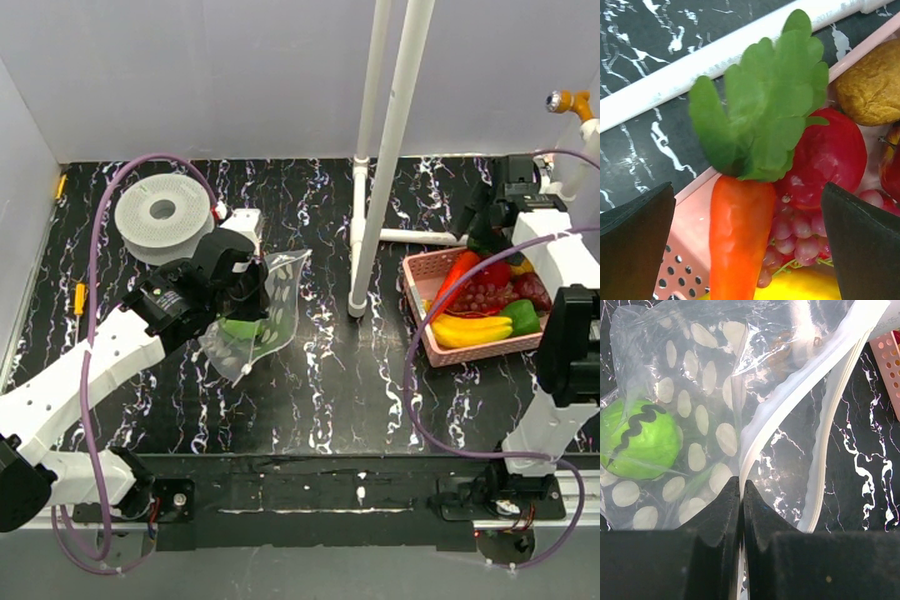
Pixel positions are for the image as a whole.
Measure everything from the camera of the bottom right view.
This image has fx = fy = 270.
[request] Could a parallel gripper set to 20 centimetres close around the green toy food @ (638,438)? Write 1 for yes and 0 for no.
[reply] 1
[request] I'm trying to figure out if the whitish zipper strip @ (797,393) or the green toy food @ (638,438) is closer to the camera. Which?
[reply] The whitish zipper strip.
